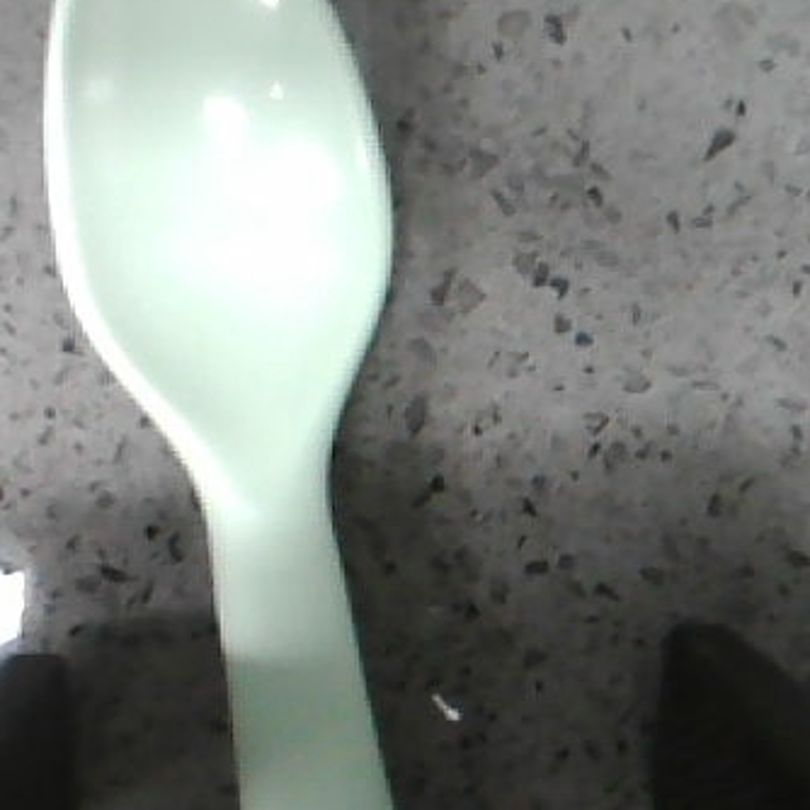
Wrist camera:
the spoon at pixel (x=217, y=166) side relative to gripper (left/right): Left
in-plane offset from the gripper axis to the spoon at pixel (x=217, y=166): Left: 1 centimetre and up: 5 centimetres
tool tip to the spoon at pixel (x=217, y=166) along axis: 2 centimetres
